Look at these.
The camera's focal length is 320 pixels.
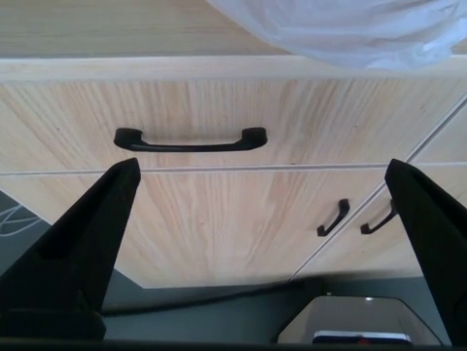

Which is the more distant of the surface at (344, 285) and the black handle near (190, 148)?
the surface at (344, 285)
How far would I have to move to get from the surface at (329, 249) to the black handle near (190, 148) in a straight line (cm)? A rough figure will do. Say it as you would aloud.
forty-five centimetres
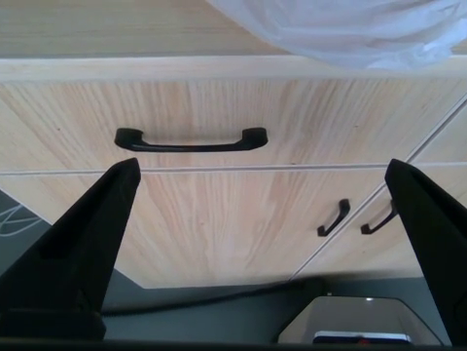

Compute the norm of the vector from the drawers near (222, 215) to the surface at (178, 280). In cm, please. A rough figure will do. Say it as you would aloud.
forty-seven centimetres
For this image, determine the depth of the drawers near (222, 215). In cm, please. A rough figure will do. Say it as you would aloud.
forty-four centimetres
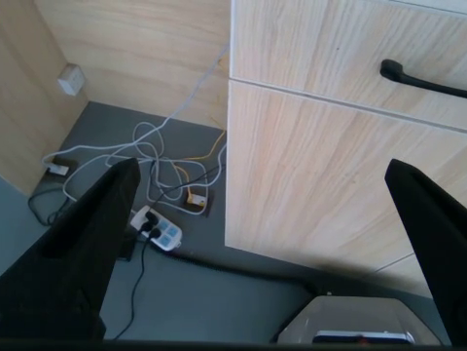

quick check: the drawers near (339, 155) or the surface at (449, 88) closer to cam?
the surface at (449, 88)
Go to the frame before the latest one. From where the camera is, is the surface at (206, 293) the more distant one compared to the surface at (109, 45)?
yes
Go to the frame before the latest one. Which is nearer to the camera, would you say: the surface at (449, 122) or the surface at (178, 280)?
the surface at (449, 122)
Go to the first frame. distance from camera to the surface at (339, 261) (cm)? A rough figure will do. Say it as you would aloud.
seventy-three centimetres
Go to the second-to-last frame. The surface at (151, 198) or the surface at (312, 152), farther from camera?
the surface at (151, 198)
